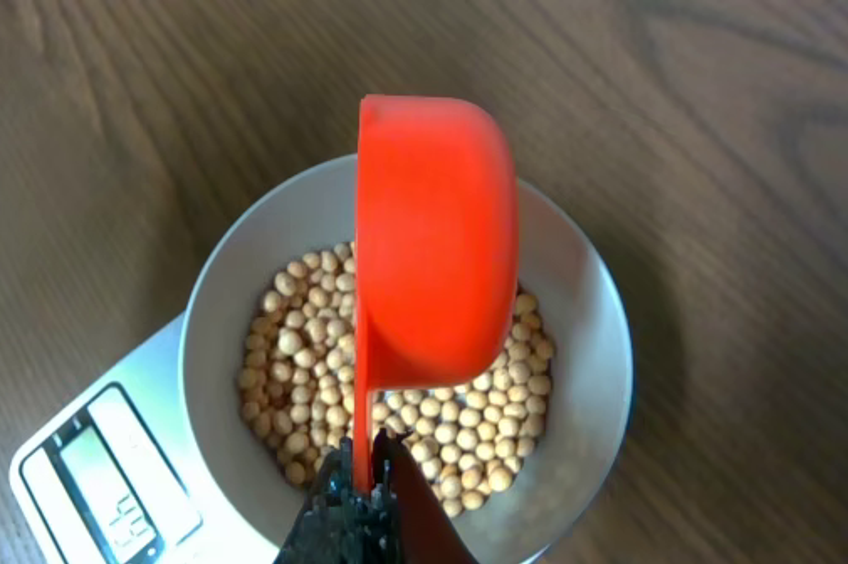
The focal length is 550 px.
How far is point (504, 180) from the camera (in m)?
0.096
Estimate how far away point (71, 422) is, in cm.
21.8
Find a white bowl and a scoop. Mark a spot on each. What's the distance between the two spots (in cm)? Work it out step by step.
White bowl: pixel (299, 220), depth ~ 17.5 cm
Scoop: pixel (437, 193), depth ~ 9.4 cm
Offset in the image plane ~ 3.2 cm
Depth offset = 17.5 - 9.4 = 8.1 cm
Straight-line distance = sqrt(offset in the image plane**2 + depth offset**2) = sqrt(3.2**2 + 8.1**2) = 8.7 cm
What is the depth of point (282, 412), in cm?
17.5
